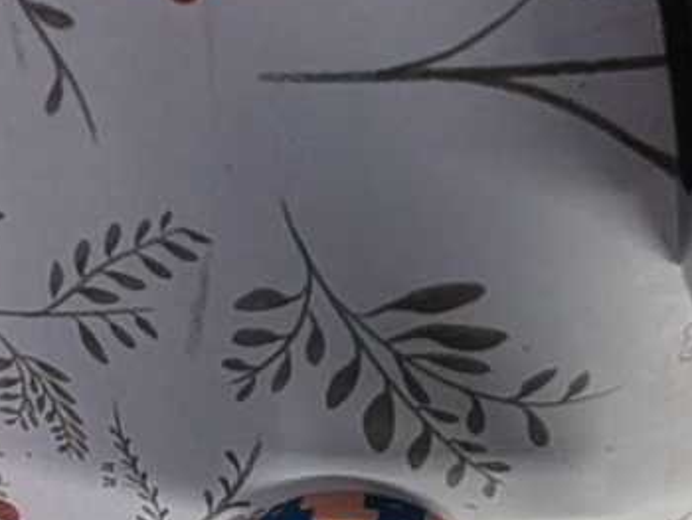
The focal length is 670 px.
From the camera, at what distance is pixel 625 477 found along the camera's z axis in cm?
9.6

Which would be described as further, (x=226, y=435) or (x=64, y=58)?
(x=226, y=435)

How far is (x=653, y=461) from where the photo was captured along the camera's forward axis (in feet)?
0.31

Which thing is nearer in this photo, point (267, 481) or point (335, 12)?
point (335, 12)

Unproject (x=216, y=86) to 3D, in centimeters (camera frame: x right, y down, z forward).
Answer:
(-1.5, -2.0, 7.6)

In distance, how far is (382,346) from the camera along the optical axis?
0.09 meters

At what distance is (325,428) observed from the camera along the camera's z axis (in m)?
0.10

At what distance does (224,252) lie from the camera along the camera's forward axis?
0.282 ft

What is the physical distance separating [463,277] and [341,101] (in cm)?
2.7

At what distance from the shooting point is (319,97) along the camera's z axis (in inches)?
2.96

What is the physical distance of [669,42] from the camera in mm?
66

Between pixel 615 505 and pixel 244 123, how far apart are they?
3.22 inches

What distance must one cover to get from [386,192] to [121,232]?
3.6 cm

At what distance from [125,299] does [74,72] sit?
32 mm

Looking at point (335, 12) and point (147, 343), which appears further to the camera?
point (147, 343)

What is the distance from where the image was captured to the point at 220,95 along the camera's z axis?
0.08 m

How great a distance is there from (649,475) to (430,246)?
0.176ft

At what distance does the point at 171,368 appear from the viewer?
0.316 ft

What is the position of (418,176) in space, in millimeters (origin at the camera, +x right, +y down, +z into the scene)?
(8, -10, 78)

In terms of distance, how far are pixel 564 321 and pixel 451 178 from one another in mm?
25

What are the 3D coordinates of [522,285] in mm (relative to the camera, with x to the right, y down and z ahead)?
(22, 3, 83)
